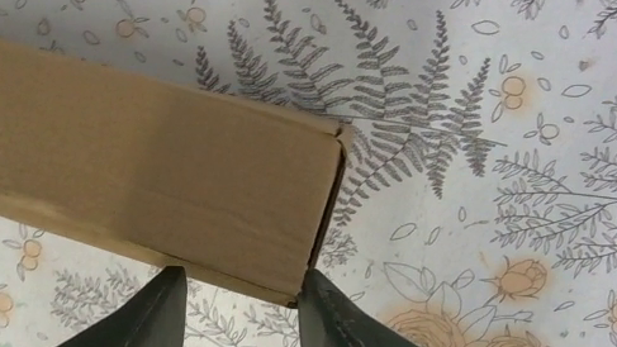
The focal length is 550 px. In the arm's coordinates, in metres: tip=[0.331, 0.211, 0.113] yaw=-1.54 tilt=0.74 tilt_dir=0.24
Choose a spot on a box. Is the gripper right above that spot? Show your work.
Box: at (176, 175)
Spot straight below the gripper: (240, 281)
Gap right in the image ≈ -0.016 m
Gap up in the image ≈ 0.029 m
Image right, in the arm's axes = (cos(yaw), sin(yaw)) = (cos(-1.54), sin(-1.54)) = (0.031, -1.000)
Image up, in the arm's axes = (-sin(yaw), cos(yaw)) = (1.000, 0.031)
Move = gap right * image right + gap up * image up = -0.016 * (0.031, -1.000) + 0.029 * (1.000, 0.031) = (0.029, 0.017) m
Target = tip + move = (0.331, 0.211) + (0.029, 0.017) = (0.360, 0.228) m
Distance to move = sqrt(0.029^2 + 0.017^2) = 0.034 m
Lined up (within 0.02 m)? 0.034 >= 0.02, so no
